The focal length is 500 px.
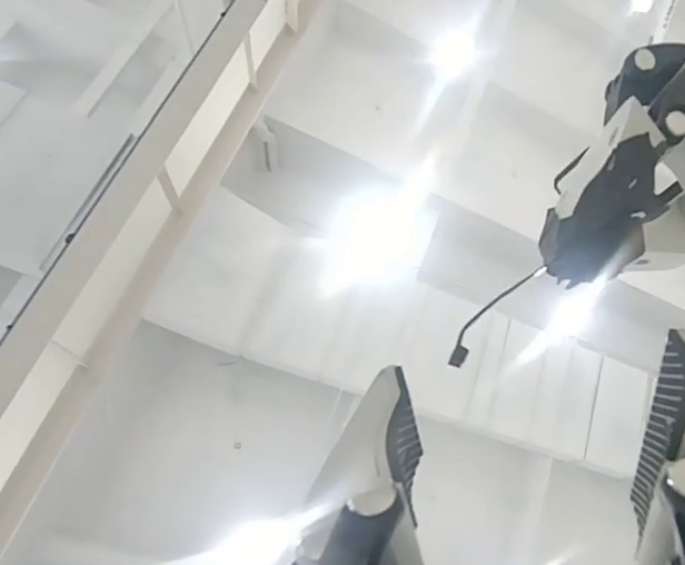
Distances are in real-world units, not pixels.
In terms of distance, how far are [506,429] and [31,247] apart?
4191 mm

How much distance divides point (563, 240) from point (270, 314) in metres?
5.490

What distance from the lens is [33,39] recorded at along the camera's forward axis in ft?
16.920

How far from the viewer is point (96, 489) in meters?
4.900

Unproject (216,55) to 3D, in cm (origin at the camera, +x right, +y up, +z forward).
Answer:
(-92.7, 190.5, 538.2)

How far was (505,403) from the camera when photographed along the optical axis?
16.539 ft

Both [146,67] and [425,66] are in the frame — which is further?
[425,66]

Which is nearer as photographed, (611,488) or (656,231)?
(656,231)

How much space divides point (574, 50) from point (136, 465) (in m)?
6.129

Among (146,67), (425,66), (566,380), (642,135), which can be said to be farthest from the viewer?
(425,66)

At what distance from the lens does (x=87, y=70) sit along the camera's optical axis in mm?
5297

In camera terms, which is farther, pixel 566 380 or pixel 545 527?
pixel 566 380

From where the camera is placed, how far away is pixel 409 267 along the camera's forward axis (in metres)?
5.598

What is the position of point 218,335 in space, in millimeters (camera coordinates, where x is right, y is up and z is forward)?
(-1088, -562, 5482)

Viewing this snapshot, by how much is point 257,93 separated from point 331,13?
4.369ft

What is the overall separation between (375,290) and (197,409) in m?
2.011

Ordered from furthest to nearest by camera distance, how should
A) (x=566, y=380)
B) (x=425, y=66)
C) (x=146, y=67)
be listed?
1. (x=425, y=66)
2. (x=146, y=67)
3. (x=566, y=380)

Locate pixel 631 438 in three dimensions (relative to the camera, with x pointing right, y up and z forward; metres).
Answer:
(2.979, -1.632, 4.498)

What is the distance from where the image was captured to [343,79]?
6.109 metres

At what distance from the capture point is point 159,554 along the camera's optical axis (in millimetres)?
4773

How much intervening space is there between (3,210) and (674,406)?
5362mm

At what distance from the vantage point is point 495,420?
5022mm

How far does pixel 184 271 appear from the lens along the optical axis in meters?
5.614
